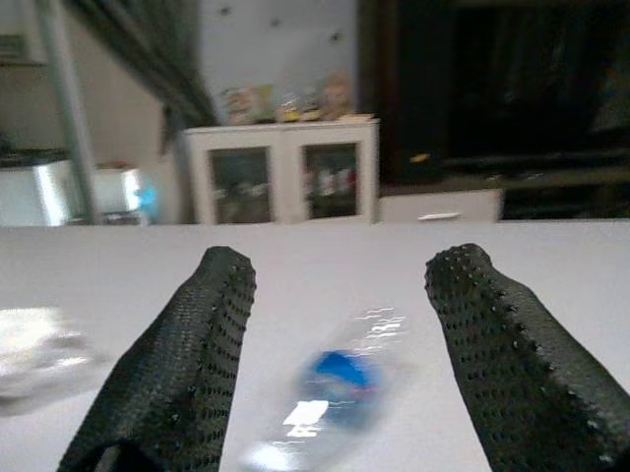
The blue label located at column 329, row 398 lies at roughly 9.8 inches from the camera.
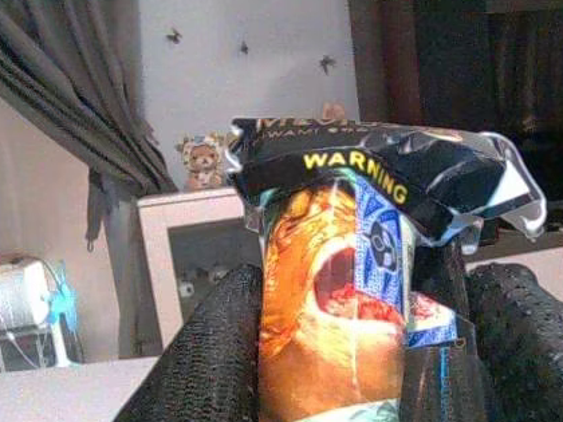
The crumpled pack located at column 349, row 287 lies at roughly 3.1 inches from the camera.
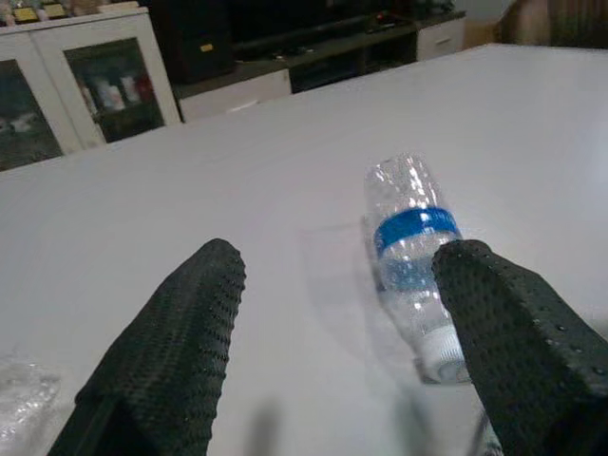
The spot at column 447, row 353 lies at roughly 6.8 inches from the camera.
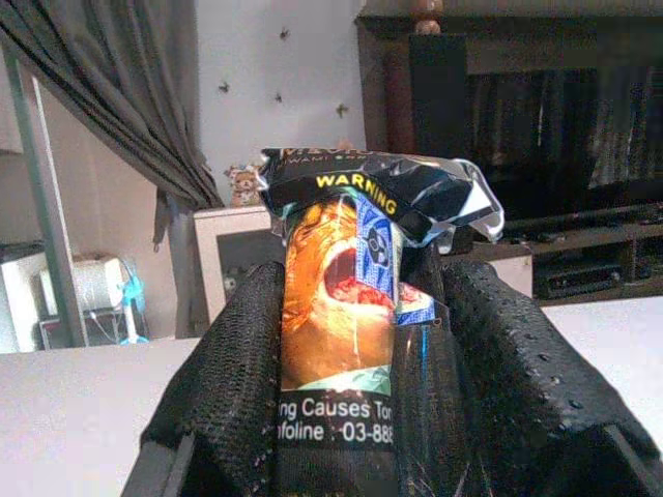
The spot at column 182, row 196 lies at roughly 50.9 inches from the camera.
